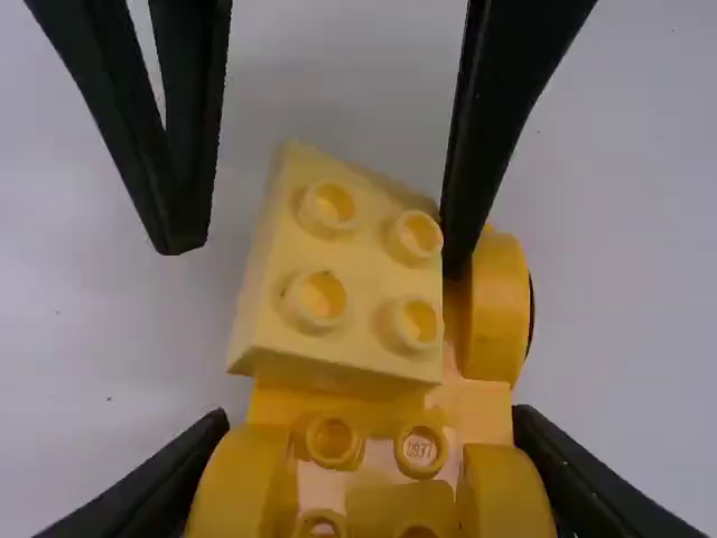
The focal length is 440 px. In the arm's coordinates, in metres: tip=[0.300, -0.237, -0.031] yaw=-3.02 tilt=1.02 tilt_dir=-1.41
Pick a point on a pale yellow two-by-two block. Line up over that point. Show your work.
Pale yellow two-by-two block: at (364, 265)
Going straight down, the gripper lands at: (370, 432)
Offset right in the image ~ 0.002 m
Offset up in the image ~ 0.019 m
Image right, in the arm's axes = (cos(yaw), sin(yaw)) = (cos(-3.02), sin(-3.02)) = (-0.993, -0.121)
Image up, in the arm's axes = (-sin(yaw), cos(yaw)) = (0.121, -0.993)
Move = offset right * image right + offset up * image up = 0.002 * (-0.993, -0.121) + 0.019 * (0.121, -0.993) = (0.000, -0.019) m
Goal = tip + move = (0.300, -0.237) + (0.000, -0.019) = (0.300, -0.256) m
Distance to move = sqrt(0.000**2 + (-0.019)**2) = 0.019 m
Lined up before the move (within 0.02 m)? 0.019 < 0.02, so yes
